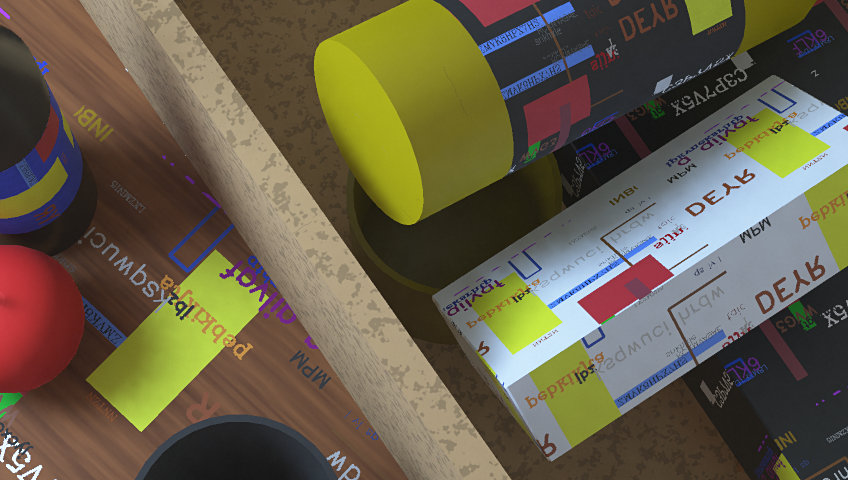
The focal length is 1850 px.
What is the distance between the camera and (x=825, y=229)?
27.15 inches

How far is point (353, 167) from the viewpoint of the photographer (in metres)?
0.72

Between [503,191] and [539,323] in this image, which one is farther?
[503,191]

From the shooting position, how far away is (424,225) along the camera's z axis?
2.809 ft

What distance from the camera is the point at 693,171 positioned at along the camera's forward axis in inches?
28.76

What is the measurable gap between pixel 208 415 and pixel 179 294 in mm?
59

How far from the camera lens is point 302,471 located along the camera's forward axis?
2.543ft

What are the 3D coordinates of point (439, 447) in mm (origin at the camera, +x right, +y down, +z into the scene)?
(6, 74, 664)

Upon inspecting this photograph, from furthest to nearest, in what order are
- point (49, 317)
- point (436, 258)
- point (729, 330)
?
point (436, 258) → point (49, 317) → point (729, 330)

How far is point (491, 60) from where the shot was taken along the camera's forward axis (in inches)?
26.39

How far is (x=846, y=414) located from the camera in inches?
28.76

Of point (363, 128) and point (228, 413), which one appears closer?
point (363, 128)

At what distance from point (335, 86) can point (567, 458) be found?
0.735 feet

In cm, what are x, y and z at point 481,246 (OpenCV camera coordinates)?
(2.6, 0.3, 85.3)

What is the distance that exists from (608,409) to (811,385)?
0.320 feet

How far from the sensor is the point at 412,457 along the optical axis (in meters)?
0.76

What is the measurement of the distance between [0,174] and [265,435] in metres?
0.15

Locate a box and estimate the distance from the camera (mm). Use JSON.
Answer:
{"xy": [659, 265], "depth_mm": 688}
